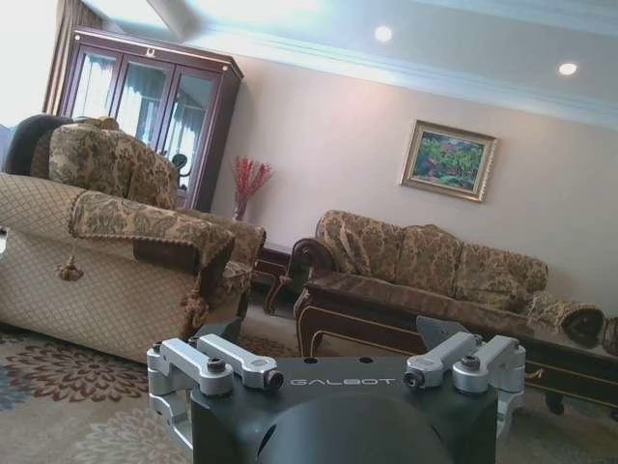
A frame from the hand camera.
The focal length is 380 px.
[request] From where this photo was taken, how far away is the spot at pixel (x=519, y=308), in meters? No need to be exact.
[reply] approx. 3.09 meters
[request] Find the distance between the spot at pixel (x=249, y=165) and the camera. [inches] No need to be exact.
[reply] approx. 143 inches
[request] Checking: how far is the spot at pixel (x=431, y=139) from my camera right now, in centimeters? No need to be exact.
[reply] approx. 368 centimeters
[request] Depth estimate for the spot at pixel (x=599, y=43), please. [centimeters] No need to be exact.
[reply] approx. 273 centimeters
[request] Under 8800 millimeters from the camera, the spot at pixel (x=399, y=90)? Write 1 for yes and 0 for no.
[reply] 1
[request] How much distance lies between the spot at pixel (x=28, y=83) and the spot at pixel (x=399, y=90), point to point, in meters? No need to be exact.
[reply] approx. 3.38 meters
